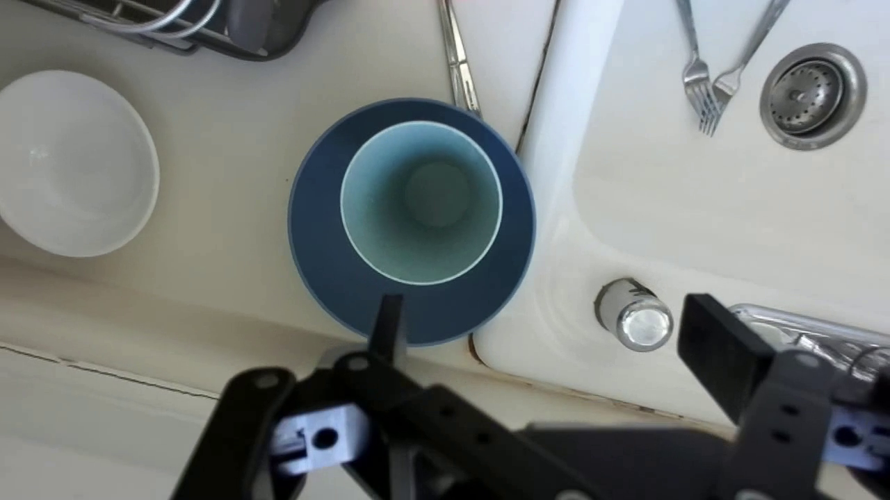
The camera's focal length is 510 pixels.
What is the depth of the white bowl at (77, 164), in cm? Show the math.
Actual size ≈ 13.7 cm
Edges: (79, 73), (79, 257)
Size in pixels = 257 - 73 = 184 px
Depth = focal length × actual size / size in pixels = 510 × 13.7 / 184 = 38.0 cm
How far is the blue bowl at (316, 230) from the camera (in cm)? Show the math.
Actual size ≈ 17.3 cm
Edges: (291, 194), (533, 247)
Size in pixels = √((533 - 291)² + (247 - 194)²) = 248 px
Depth = focal length × actual size / size in pixels = 510 × 17.3 / 248 = 35.6 cm
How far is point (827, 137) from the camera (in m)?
0.565
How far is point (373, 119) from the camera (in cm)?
34.5
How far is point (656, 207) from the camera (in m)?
0.569
